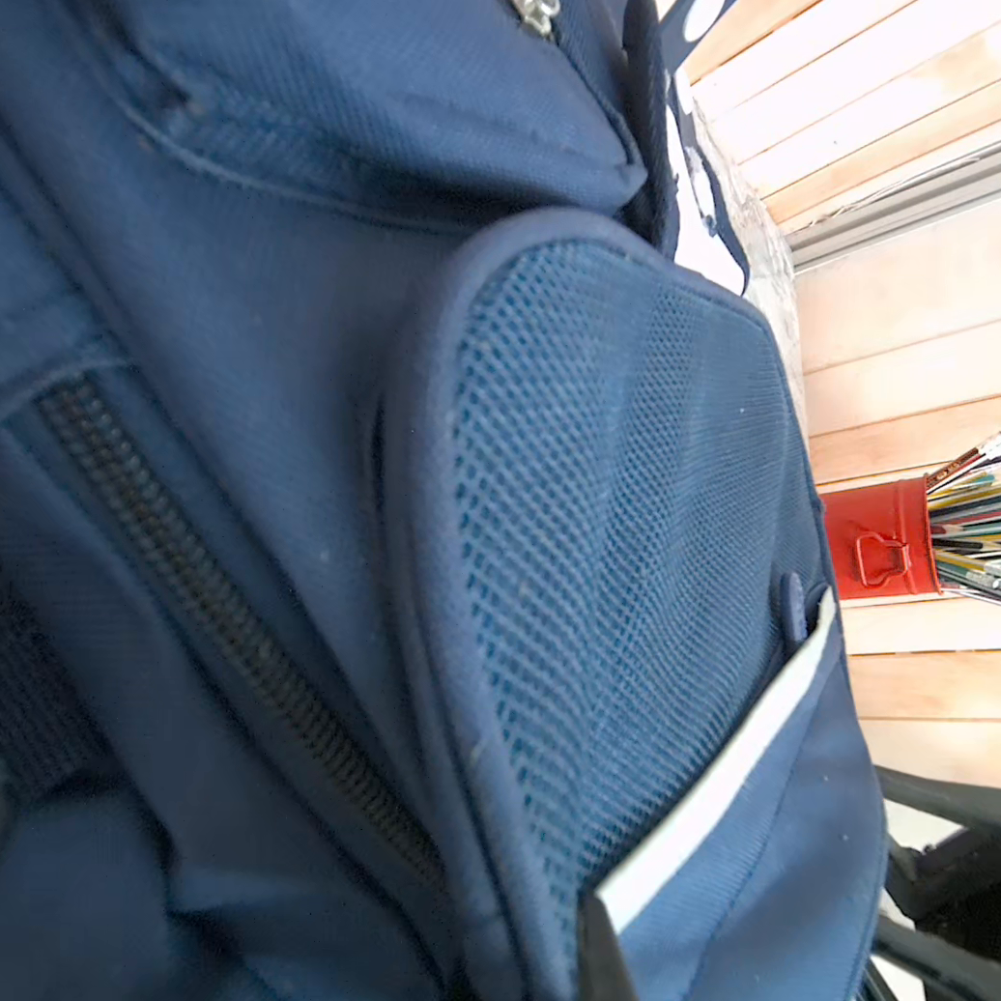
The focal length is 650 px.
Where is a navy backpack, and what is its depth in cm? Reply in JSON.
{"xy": [55, 319], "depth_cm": 6.4}
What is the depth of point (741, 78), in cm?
54.8
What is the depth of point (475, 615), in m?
0.071
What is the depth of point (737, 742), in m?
0.131
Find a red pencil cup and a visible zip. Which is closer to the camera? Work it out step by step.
Red pencil cup: pixel (879, 540), depth ≈ 51.2 cm
Visible zip: pixel (164, 540), depth ≈ 7.0 cm
Comparison: 7.0 < 51.2
Answer: visible zip
